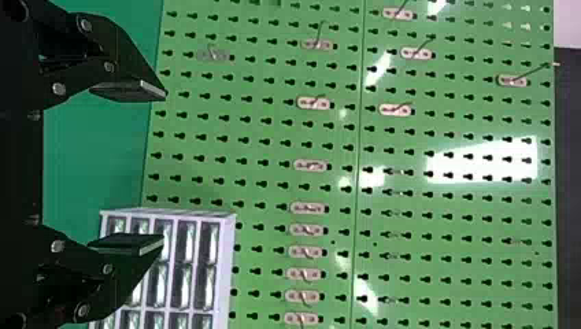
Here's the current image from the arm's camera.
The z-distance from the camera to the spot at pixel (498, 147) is 0.725m.
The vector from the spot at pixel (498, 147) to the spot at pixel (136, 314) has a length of 0.866m.
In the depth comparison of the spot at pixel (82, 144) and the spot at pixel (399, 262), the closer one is the spot at pixel (82, 144).
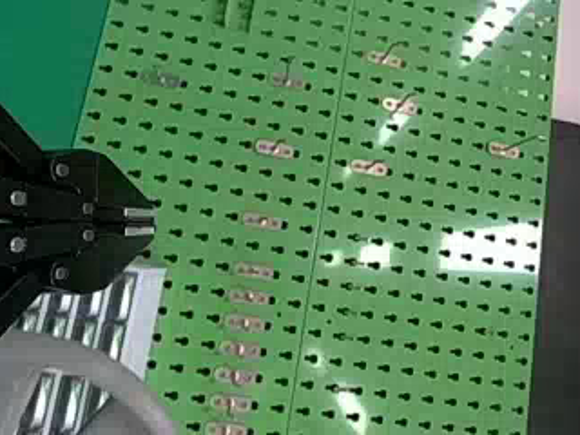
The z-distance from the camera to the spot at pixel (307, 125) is 0.814m.
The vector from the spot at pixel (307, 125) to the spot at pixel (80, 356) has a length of 0.643m.
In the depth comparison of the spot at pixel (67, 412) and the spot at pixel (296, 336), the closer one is the spot at pixel (67, 412).
